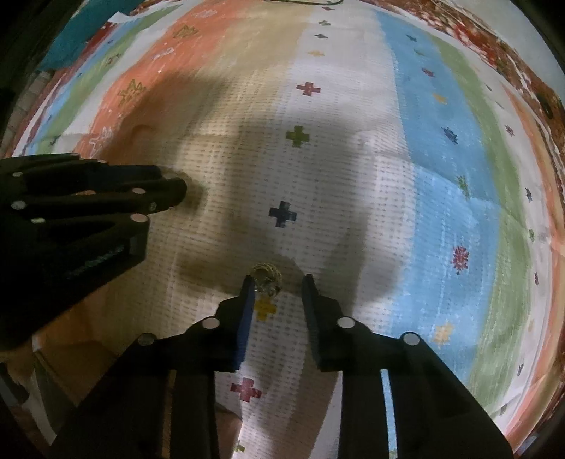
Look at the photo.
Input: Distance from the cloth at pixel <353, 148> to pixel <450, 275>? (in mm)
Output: 117
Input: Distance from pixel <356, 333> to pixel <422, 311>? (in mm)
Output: 79
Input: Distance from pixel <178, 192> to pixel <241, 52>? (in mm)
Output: 171
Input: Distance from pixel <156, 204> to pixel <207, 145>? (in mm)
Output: 67
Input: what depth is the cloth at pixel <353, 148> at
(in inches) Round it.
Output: 5
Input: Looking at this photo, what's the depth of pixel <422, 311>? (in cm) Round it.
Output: 12
